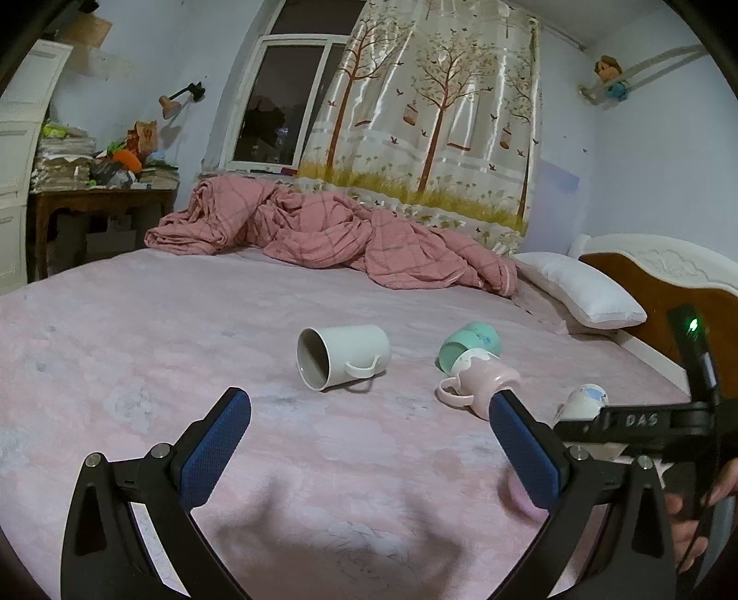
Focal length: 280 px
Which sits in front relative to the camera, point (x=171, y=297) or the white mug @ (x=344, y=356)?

the white mug @ (x=344, y=356)

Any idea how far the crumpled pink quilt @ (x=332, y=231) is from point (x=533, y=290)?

~89.0 centimeters

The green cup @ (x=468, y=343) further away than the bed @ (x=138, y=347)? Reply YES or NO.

YES

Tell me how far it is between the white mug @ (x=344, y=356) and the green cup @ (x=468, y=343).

~21.0 centimeters

